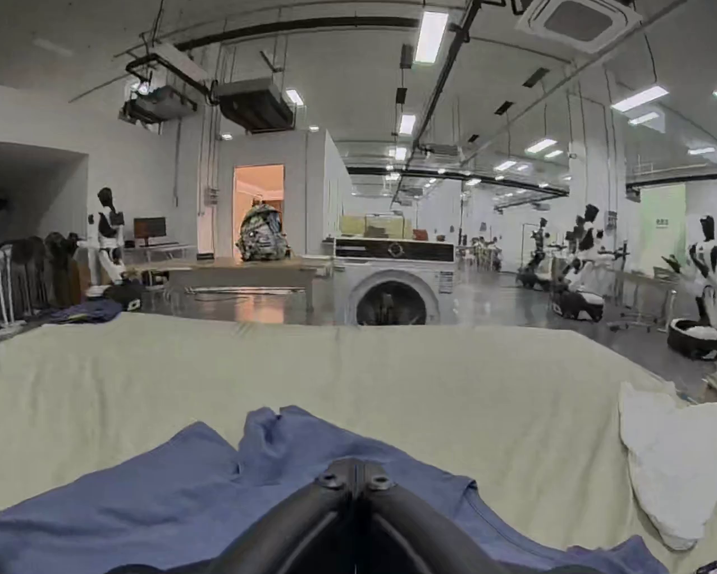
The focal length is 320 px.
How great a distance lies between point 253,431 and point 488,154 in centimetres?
892.2

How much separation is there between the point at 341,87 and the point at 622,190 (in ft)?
23.00

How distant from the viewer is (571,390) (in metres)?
0.55

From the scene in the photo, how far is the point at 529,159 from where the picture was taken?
729.5 cm

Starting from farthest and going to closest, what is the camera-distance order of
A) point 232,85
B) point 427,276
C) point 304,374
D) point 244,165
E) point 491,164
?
point 491,164, point 244,165, point 232,85, point 427,276, point 304,374

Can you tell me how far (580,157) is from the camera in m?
5.36

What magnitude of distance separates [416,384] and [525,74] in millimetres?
8671

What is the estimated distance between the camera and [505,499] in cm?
29.7

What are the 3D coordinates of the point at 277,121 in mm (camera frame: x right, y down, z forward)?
(-1570, -3320, 5720)

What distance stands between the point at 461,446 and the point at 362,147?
8.77 m

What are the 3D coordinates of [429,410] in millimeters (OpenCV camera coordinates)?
(122, 208, 506)

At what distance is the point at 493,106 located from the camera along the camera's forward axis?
7528mm

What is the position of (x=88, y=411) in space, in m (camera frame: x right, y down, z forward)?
(-0.477, 0.205, 0.400)

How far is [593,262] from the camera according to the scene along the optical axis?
3.56 meters

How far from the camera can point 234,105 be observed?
4.86 meters

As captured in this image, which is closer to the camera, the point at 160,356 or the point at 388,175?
the point at 160,356

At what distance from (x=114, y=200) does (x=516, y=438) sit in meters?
6.12

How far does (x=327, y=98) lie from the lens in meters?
7.56

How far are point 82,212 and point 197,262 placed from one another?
414.1cm

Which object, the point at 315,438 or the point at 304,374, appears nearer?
the point at 315,438

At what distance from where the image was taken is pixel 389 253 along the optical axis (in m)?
1.51

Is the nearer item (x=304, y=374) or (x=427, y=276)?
(x=304, y=374)

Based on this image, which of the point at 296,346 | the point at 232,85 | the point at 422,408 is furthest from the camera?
the point at 232,85
